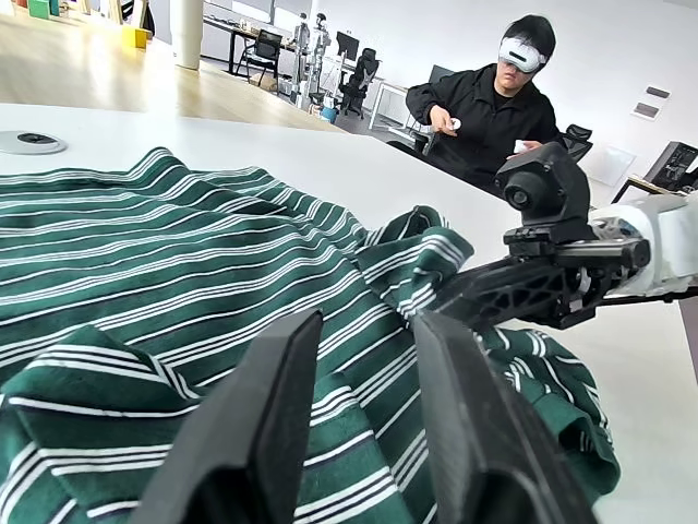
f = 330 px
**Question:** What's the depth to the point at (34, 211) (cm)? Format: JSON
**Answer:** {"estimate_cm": 21.3}

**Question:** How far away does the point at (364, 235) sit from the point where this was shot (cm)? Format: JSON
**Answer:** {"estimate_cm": 29.4}

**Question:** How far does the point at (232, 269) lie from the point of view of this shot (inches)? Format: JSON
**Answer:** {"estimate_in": 8.7}

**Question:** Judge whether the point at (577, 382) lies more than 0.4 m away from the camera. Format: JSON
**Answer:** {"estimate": false}

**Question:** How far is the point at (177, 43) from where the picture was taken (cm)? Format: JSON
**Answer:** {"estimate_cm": 80.9}

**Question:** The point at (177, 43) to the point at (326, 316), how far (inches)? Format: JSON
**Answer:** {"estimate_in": 37.7}

